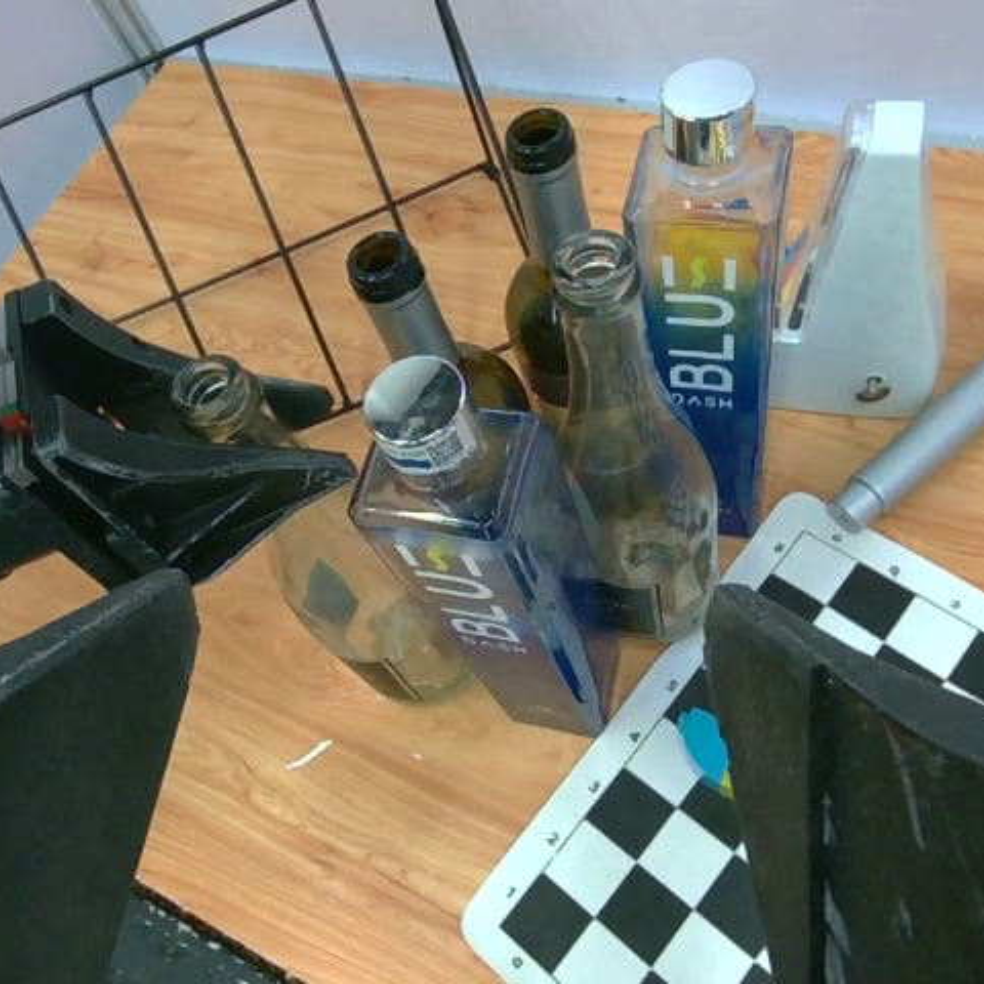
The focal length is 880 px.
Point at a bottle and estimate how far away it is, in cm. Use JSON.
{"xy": [462, 501], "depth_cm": 29.4}
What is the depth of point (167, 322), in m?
0.775
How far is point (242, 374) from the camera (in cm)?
32.0
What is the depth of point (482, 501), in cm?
29.4
